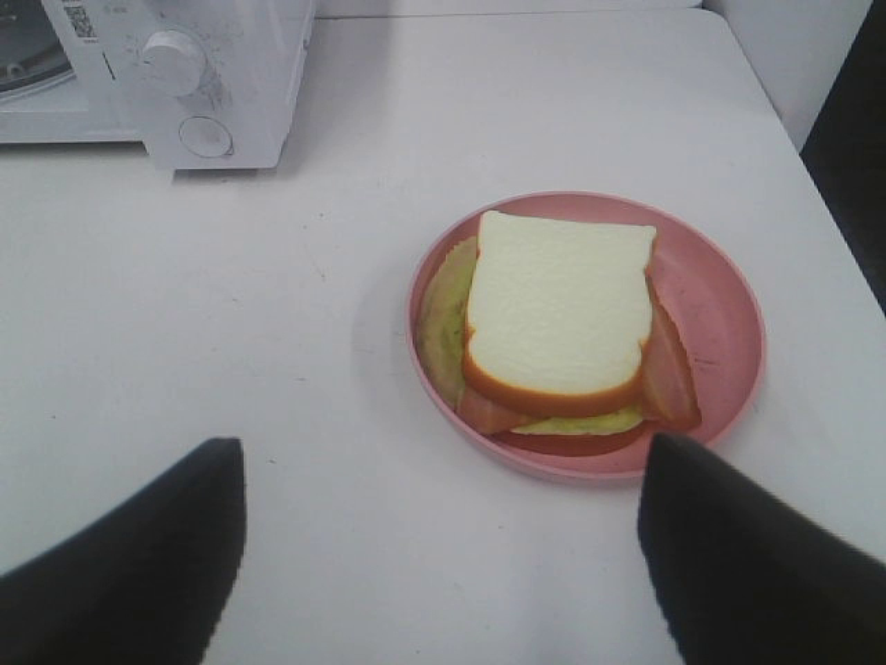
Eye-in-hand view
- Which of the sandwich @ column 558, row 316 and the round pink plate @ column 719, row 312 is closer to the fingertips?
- Go with the sandwich.
